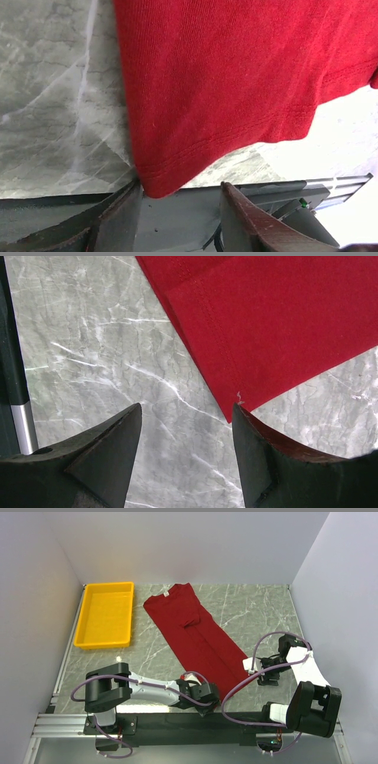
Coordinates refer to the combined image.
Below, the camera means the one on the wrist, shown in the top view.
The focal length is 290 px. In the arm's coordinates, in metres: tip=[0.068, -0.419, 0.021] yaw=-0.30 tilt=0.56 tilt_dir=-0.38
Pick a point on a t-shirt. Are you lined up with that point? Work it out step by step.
T-shirt: at (234, 70)
Where the gripper would land: (178, 185)
Error right in the picture ≈ 0.033 m
Error up in the picture ≈ 0.055 m
Picture right, in the arm's axes = (cos(yaw), sin(yaw)) = (cos(-0.30), sin(-0.30)) = (0.955, -0.296)
Picture up, in the arm's axes = (-sin(yaw), cos(yaw)) = (0.296, 0.955)
Move = error right × picture right + error up × picture up = 0.033 × (0.955, -0.296) + 0.055 × (0.296, 0.955) = (0.048, 0.043) m
Target = tip + move = (0.068, -0.419) + (0.048, 0.043) = (0.116, -0.376) m
Distance to move = √(0.048² + 0.043²) = 0.064 m
Lined up (within 0.02 m)? 0.064 ≥ 0.02, so no
